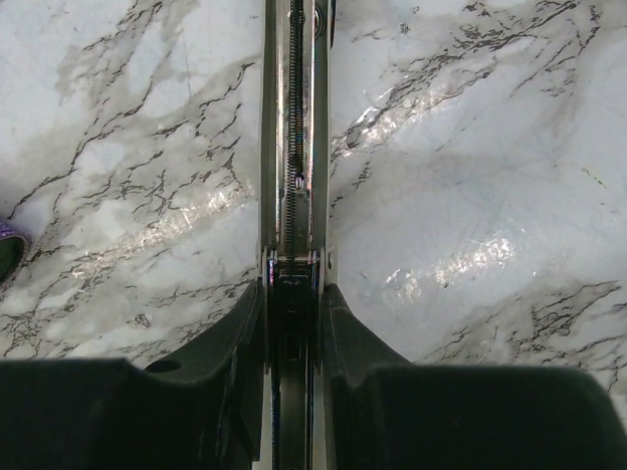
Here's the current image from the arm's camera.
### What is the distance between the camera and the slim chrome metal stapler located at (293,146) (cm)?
Roughly 12.4 centimetres.

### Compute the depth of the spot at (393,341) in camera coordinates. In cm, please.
Roughly 17.3 centimetres.

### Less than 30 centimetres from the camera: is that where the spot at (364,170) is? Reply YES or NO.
YES.

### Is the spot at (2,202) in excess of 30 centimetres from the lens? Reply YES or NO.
NO.

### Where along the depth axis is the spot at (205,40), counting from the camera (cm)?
Roughly 15.8 centimetres.

